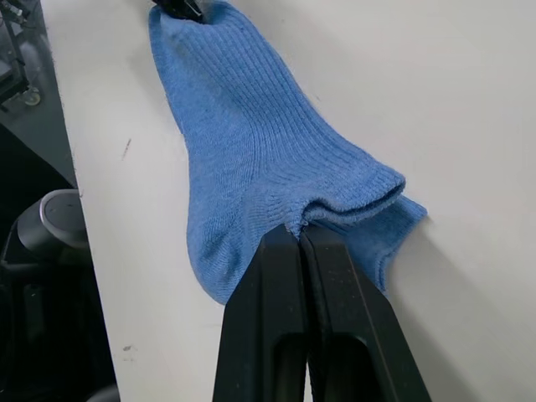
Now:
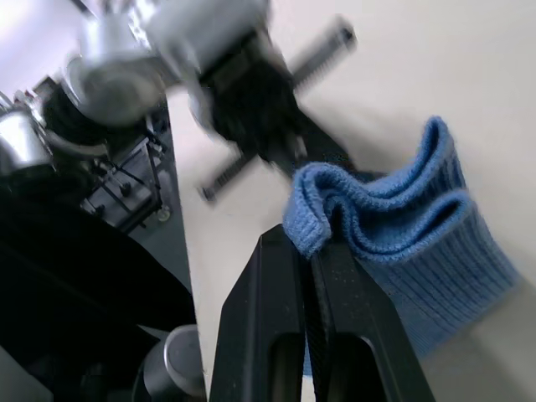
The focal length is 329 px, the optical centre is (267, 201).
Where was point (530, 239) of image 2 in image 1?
[341, 86]
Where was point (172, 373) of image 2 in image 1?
[51, 227]
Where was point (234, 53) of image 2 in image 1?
out of view
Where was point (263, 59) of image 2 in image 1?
out of view
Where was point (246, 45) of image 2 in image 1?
out of view
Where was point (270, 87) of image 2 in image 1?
out of view
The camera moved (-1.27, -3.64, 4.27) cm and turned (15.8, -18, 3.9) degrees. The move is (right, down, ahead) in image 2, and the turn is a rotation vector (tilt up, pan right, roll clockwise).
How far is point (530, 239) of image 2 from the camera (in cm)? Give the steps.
In image 1: (341, 86)
Lens distortion: small
Corrected for the turn = (341, 86) rotated by (-15.8, 18, -3.9) degrees = (448, 165)
Disparity in x = 448 - 530 = -82 px
Pixels from centre = 448 - 267 = 181 px
Depth = (focal length · move right - pixels from centre · move ahead) / disparity = (329 · (-1.27) - 181 · 4.27) / (-82) = (-417.83 - 772.87) / (-82) = -1190.7 / (-82) = 14.5 cm
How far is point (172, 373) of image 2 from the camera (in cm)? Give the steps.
In image 1: (51, 227)
Lens distortion: small
Corrected for the turn = (51, 227) rotated by (-15.8, 18, -3.9) degrees = (174, 323)
Disparity in y = 323 - 373 = -50 px
Pixels from centre = 323 - 201 = 122 px
Depth = (focal length · move down - pixels from centre · move ahead) / disparity = (329 · (-3.64) - 122 · 4.27) / (-50) = (-1197.56 - 520.94) / (-50) = -1718.5 / (-50) = 34.4 cm
